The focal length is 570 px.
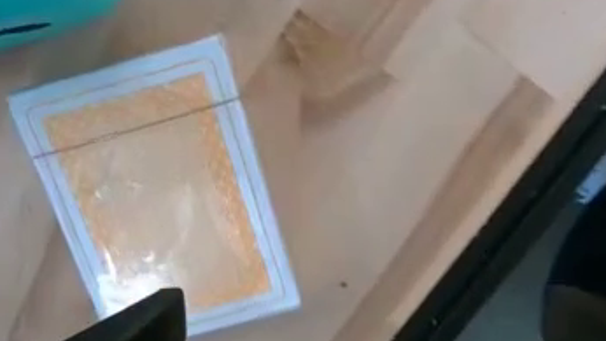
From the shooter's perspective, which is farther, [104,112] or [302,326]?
[302,326]

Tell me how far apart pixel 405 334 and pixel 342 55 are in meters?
0.105

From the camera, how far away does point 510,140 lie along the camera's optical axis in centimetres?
19.3

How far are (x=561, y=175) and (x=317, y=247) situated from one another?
8.9 cm

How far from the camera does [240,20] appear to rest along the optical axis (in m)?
0.182

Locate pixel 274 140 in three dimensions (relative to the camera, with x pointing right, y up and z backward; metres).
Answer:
(-0.009, 0.010, -0.191)

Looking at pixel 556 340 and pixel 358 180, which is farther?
pixel 358 180

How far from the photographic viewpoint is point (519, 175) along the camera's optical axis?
19.6 centimetres

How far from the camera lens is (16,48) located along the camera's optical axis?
7.17 inches

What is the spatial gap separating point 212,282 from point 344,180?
0.056m

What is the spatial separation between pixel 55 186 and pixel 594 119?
178 mm

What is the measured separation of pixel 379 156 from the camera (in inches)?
7.61

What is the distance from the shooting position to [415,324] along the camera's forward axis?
20.8 cm

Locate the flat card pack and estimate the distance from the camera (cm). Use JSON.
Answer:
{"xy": [155, 182], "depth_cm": 17.6}

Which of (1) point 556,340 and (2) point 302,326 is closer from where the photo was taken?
(1) point 556,340

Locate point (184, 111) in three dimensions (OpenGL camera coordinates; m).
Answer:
(-0.035, 0.017, -0.171)

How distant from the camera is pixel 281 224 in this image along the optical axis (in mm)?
198

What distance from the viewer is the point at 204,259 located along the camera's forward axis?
18.1 centimetres
